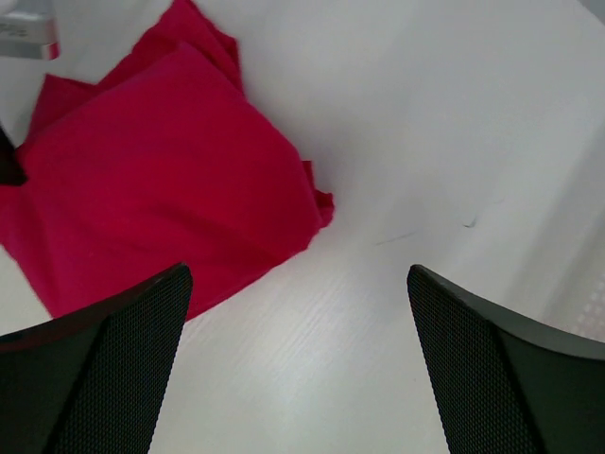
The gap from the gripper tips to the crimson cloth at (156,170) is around 6 in.
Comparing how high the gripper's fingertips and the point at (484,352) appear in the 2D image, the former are higher.
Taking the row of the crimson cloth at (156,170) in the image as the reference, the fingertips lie below it.
